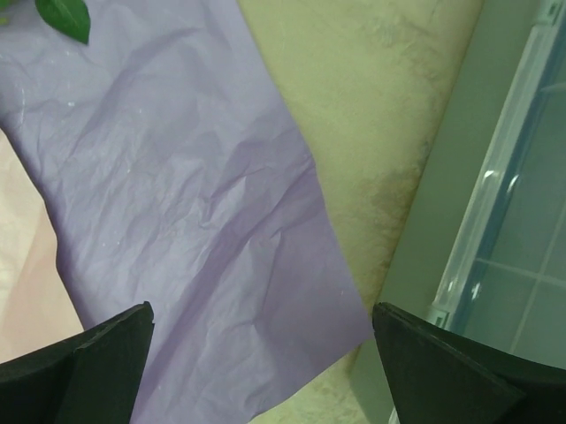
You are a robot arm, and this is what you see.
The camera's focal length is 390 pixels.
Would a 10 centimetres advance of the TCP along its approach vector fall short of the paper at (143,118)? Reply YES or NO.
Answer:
YES
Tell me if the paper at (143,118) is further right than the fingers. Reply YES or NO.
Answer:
NO
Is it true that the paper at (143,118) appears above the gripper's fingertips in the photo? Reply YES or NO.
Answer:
YES
